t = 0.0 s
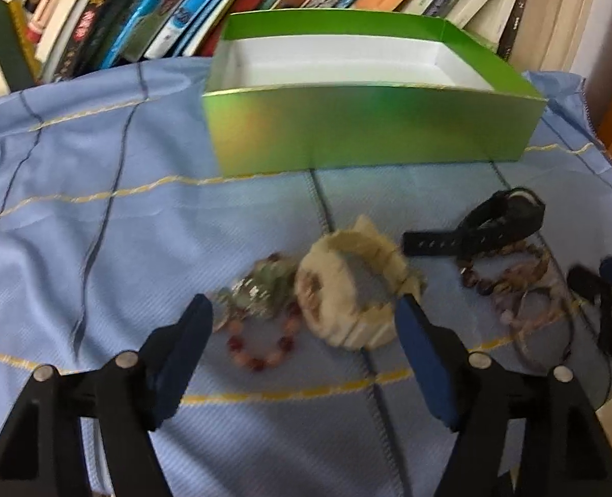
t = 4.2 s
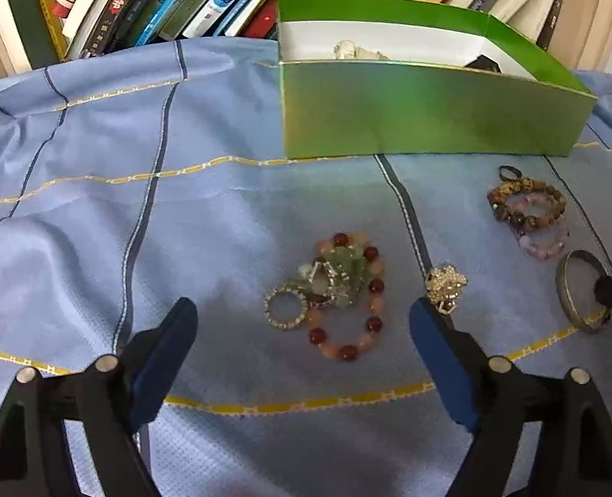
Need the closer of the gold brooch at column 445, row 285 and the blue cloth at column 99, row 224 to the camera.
the gold brooch
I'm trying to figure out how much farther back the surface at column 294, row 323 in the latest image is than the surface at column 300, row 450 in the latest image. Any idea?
3.4 cm
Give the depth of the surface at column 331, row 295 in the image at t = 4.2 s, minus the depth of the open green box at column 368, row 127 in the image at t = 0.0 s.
-4.7 cm
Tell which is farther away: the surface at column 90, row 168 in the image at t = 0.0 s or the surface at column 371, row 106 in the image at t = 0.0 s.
the surface at column 90, row 168 in the image at t = 0.0 s
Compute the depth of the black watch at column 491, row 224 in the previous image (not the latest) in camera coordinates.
18.0 cm
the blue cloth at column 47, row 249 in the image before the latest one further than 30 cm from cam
no
